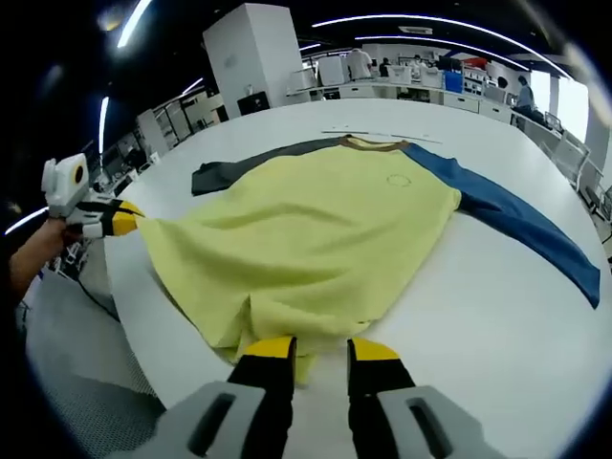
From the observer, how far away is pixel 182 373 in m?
0.12

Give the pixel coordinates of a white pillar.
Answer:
[249,57]

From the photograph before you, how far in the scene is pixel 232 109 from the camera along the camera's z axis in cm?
243.4

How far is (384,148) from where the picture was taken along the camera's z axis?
320 millimetres

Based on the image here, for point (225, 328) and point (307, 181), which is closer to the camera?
point (225, 328)

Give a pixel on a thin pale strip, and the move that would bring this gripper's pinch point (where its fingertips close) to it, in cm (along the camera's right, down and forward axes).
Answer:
[414,138], offset (19.8, -28.4, 22.6)

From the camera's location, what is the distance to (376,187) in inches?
9.41

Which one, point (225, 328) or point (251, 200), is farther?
point (251, 200)

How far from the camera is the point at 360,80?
188.6cm

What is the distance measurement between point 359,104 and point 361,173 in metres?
0.64

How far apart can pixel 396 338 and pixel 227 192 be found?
0.31 meters

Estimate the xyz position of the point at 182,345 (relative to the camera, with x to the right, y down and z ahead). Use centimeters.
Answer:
(-12.9, 9.6, 14.2)

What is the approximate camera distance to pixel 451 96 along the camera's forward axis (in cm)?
125.2

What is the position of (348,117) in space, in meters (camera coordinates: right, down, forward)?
(0.098, -0.399, 0.535)

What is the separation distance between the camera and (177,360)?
0.13 meters

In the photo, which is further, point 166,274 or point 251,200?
point 251,200

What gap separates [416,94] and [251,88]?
3498 mm

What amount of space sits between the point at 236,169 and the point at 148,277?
274mm

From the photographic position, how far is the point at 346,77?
70.22 inches

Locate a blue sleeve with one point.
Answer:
(521, 229)
